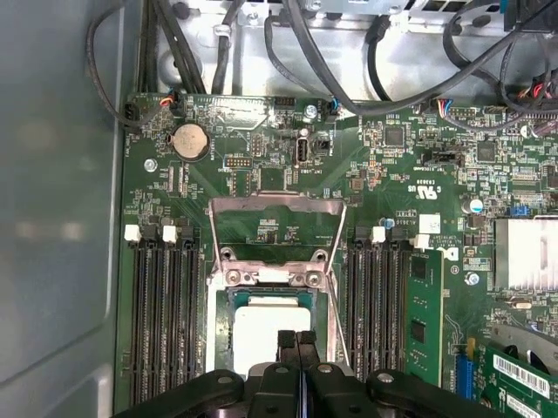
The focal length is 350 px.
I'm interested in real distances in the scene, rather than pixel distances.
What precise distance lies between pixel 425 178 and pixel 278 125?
0.311ft

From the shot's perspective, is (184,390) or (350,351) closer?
(184,390)

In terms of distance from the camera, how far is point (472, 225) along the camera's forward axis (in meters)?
0.207

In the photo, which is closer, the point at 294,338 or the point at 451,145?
the point at 294,338

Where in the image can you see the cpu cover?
(277, 205)

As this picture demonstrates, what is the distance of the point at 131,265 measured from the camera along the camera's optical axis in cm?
20.0

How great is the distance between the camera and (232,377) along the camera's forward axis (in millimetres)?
106

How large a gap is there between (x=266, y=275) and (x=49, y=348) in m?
0.107

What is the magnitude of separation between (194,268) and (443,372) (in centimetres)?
16.1

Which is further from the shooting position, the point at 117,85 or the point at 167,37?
the point at 167,37

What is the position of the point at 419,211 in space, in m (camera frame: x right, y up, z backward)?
(0.087, 0.001, -0.210)

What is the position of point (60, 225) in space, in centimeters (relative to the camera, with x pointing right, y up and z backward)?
(-9.3, -0.5, -14.8)

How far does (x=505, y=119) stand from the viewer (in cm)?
21.4

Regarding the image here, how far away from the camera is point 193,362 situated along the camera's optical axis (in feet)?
0.654

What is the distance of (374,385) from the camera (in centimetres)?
10.3

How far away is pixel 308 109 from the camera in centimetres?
20.9

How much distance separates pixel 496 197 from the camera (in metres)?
0.212

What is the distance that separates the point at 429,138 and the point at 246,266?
0.136 metres
